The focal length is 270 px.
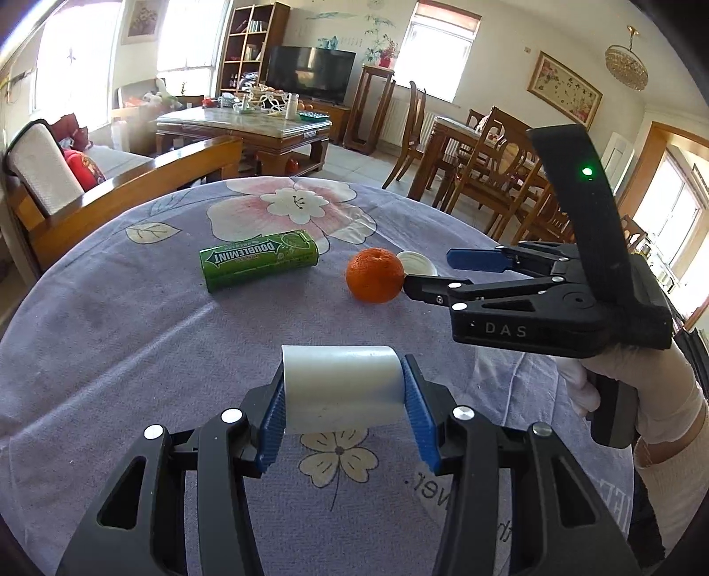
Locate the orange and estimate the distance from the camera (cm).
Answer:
(375, 275), 16.6 cm

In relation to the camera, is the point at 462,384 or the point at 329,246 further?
the point at 329,246

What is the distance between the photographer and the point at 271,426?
0.249 feet

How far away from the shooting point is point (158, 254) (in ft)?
0.53

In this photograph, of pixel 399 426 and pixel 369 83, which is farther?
pixel 369 83

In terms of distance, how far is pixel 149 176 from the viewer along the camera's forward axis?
0.57 meters

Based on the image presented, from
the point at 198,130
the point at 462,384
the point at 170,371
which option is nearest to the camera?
the point at 170,371

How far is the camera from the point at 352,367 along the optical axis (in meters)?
0.10

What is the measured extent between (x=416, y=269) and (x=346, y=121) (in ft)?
10.47

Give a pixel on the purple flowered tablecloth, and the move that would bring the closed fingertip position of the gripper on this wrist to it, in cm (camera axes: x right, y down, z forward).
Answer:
[133, 332], offset (-12.1, -1.4, -1.1)

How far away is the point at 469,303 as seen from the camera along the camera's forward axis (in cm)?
12.4

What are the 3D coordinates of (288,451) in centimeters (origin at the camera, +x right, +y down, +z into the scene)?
(-2.6, 6.9, 10.5)

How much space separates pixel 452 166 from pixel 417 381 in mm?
2141

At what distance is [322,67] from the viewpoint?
243.9cm

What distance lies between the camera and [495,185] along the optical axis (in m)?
1.44

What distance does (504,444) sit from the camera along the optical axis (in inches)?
2.46

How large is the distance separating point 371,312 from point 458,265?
9.1cm

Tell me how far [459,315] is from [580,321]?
2.28 inches

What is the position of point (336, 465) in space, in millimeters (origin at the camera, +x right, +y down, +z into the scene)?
(-5, 76, 106)

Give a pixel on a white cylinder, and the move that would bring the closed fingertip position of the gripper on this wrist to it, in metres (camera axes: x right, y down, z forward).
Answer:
[344, 390], offset (-0.001, 0.001, -0.031)
